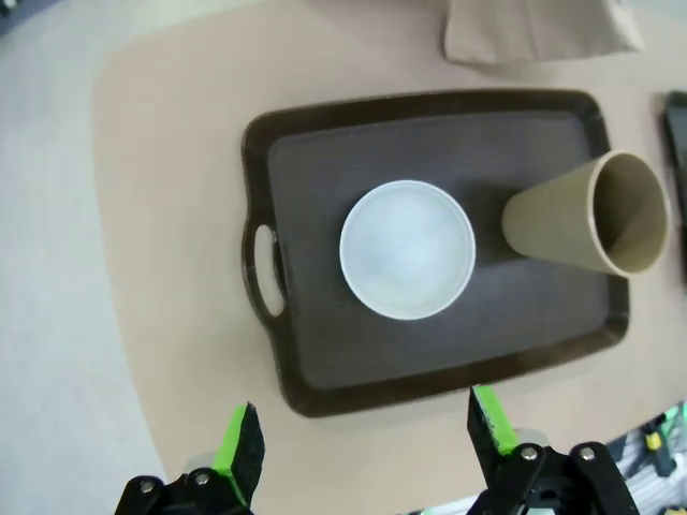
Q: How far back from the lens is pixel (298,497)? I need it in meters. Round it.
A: 0.38 meters
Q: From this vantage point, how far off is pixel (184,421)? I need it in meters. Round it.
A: 0.36 meters
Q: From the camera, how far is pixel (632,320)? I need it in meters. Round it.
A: 0.40 meters
